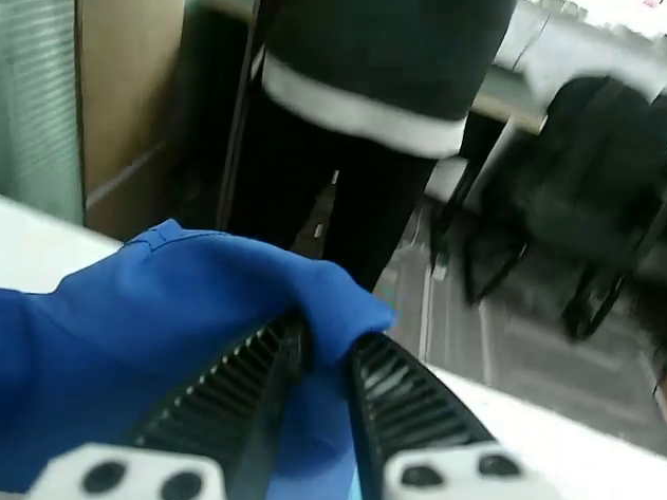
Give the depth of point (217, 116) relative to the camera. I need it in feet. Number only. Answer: 6.8
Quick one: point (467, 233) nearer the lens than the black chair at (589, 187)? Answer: Nope
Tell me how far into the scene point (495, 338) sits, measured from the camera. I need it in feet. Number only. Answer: 5.8
